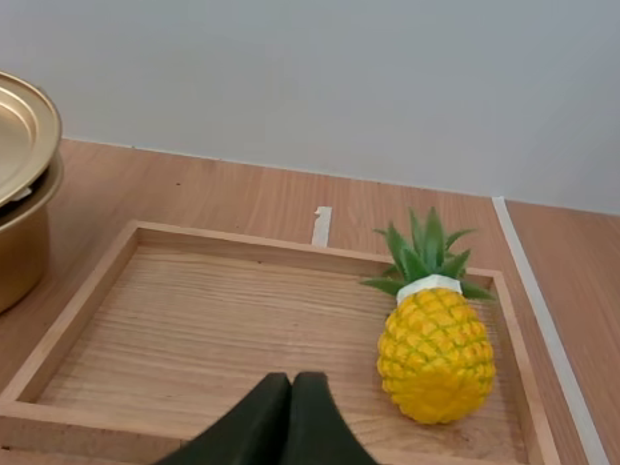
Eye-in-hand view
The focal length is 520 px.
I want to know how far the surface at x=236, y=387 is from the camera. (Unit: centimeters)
27.4 cm
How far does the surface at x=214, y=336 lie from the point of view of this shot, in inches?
11.9 in
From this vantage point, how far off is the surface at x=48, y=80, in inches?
18.8 in
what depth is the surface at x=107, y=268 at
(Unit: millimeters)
322 mm
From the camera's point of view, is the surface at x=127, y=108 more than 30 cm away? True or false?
true
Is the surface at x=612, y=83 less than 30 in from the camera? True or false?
true
